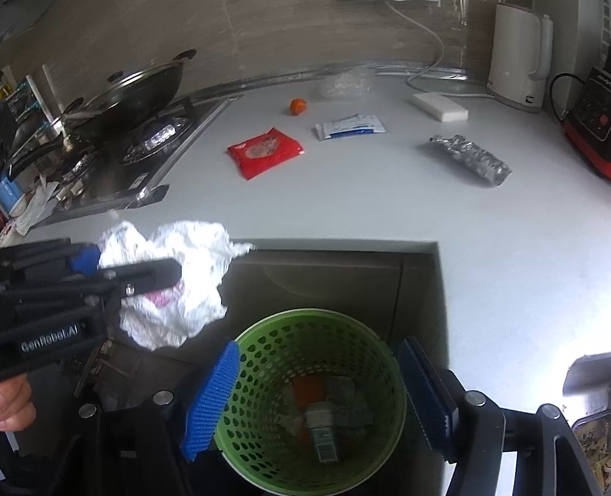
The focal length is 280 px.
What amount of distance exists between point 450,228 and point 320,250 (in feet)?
0.464

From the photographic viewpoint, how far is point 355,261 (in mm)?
314

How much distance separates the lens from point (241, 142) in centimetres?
44.8

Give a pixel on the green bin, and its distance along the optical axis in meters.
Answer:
(315, 404), 0.491 meters

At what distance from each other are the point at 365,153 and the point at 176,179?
1.007ft

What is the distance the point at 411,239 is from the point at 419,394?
0.637 feet

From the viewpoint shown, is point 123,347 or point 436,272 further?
point 123,347

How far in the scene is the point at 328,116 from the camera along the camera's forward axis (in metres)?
0.472

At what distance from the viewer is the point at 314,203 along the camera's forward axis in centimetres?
31.6

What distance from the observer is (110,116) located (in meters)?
0.420

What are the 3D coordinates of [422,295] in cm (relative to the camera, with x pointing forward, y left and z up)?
(33.5, -15.0, -6.0)

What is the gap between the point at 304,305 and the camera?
16.59 inches

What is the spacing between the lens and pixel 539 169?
299mm

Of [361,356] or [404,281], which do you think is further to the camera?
[361,356]

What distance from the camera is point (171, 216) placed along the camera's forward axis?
36.1 cm

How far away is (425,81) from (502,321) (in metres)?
0.623

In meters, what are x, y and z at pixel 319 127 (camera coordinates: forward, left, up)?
(0.433, -0.022, 0.199)

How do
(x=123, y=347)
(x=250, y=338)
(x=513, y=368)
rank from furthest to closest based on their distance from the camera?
(x=123, y=347) > (x=250, y=338) > (x=513, y=368)
